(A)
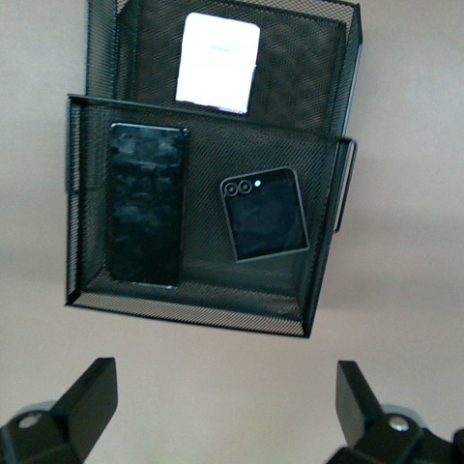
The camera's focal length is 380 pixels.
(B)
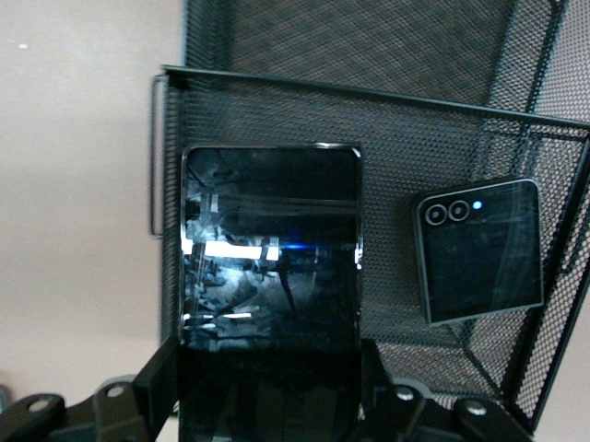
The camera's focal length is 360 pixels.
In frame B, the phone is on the right.
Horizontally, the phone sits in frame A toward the left.
